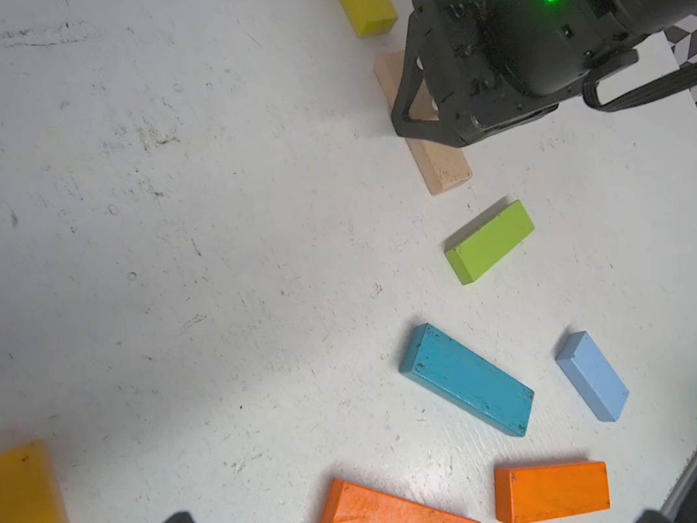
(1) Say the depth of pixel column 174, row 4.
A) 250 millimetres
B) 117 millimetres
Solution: A) 250 millimetres
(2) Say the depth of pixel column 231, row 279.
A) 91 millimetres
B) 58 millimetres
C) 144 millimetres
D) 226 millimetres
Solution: D) 226 millimetres
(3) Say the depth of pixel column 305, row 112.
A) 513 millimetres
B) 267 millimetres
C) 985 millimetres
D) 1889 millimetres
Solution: B) 267 millimetres
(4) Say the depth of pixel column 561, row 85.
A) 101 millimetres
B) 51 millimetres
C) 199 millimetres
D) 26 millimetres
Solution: C) 199 millimetres
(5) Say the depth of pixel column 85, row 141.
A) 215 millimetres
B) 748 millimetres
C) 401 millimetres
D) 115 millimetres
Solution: A) 215 millimetres
